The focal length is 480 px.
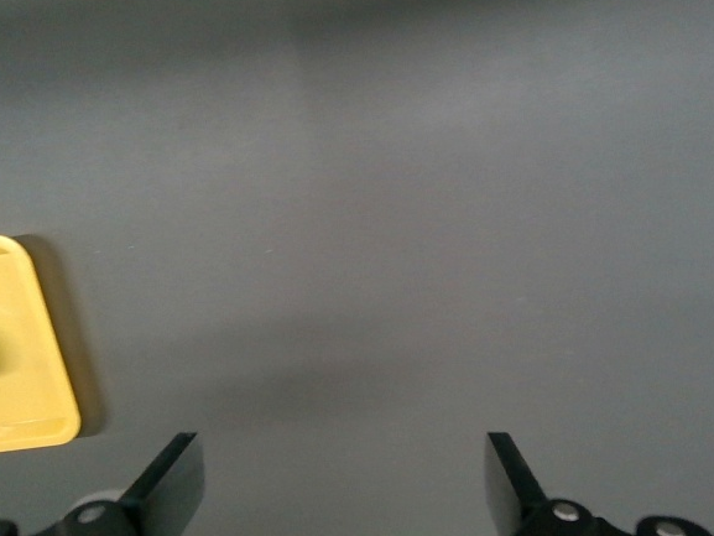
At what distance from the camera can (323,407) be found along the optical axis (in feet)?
1.892

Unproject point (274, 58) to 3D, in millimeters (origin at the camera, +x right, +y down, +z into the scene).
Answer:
(-86, -218, 504)

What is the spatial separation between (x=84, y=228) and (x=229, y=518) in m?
0.406

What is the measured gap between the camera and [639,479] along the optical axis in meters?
0.563

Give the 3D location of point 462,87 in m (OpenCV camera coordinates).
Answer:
(0.108, -0.186, 0.494)

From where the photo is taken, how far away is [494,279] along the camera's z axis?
0.530 metres

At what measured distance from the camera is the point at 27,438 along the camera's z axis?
1.959 ft

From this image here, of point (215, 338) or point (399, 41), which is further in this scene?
point (215, 338)

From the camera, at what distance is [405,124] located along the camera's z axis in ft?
1.659

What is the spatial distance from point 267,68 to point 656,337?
20.37 inches

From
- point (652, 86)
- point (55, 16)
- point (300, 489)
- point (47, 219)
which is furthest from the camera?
point (300, 489)

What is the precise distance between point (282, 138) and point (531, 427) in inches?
17.31

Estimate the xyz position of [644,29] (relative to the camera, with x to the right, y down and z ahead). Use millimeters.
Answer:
(283, -236, 469)

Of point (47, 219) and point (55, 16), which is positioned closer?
point (55, 16)

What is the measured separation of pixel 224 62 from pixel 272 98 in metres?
0.062

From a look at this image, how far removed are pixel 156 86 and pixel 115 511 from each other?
0.509 meters

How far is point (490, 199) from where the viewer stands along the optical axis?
513 millimetres

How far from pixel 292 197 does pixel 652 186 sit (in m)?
0.383

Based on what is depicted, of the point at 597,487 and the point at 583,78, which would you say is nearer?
the point at 583,78

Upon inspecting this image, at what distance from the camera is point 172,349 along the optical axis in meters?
0.577

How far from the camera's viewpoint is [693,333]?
523 millimetres

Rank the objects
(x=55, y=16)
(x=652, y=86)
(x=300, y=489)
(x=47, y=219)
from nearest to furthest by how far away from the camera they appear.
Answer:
(x=652, y=86) < (x=55, y=16) < (x=47, y=219) < (x=300, y=489)

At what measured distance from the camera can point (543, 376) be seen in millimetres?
547
